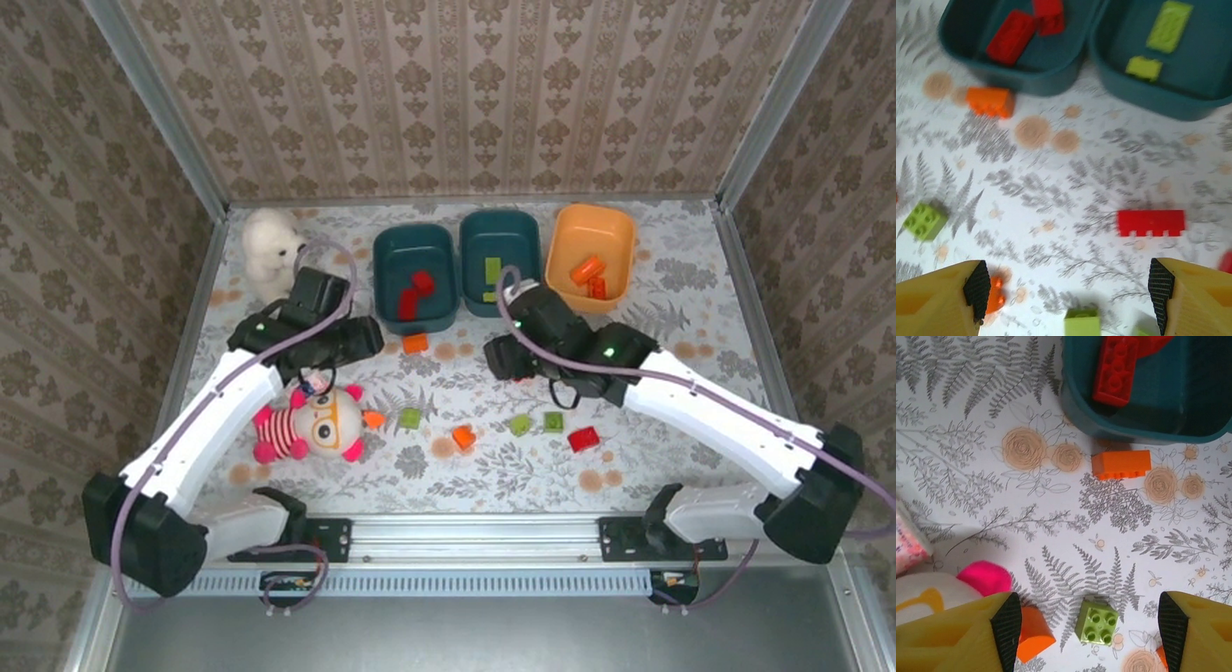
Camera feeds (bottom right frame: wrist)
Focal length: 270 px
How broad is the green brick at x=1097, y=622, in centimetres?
3.7 cm
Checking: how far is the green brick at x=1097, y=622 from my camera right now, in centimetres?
24.5 cm
